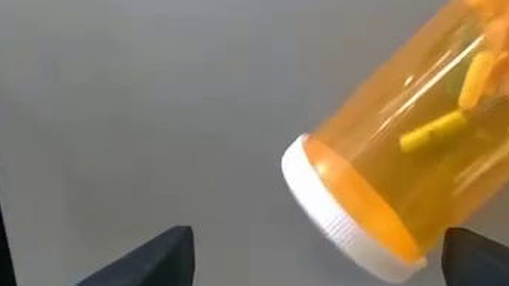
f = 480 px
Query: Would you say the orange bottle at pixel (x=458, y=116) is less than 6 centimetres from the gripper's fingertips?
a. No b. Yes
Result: b
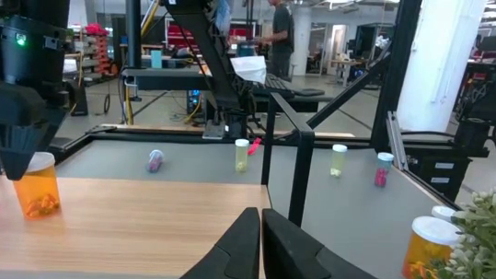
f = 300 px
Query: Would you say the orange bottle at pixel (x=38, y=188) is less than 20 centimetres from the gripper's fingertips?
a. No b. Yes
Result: a
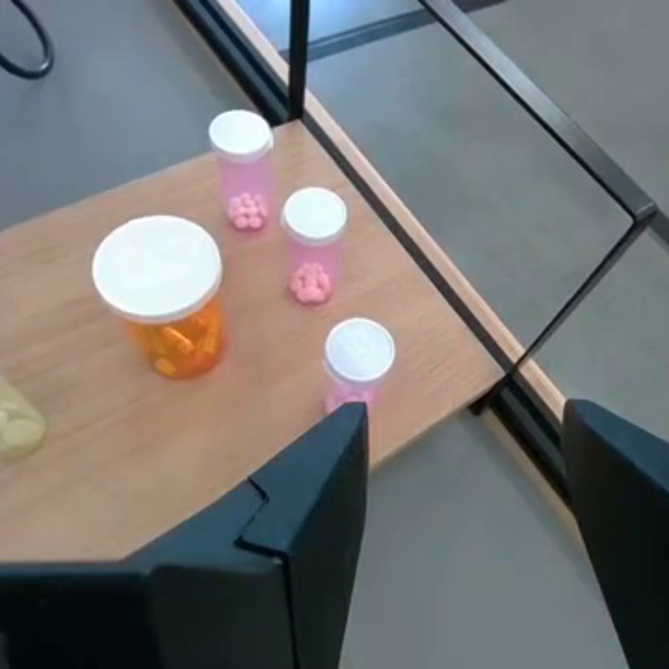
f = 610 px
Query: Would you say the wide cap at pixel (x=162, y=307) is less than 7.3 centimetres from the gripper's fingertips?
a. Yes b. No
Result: b
